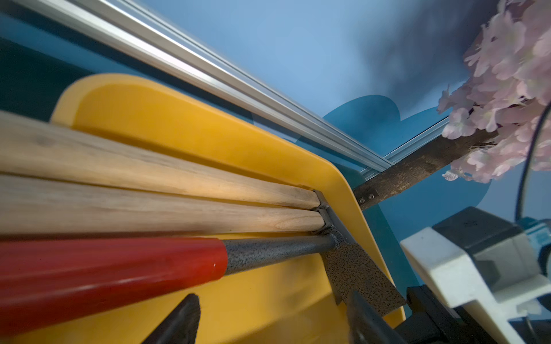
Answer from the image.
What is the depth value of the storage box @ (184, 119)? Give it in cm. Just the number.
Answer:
16.4
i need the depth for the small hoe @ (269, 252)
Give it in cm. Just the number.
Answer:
15.8
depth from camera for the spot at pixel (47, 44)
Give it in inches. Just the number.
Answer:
6.6
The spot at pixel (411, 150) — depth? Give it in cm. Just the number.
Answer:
59.9
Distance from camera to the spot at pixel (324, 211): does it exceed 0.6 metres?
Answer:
Nope
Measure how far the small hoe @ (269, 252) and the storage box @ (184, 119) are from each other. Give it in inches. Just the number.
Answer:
5.0
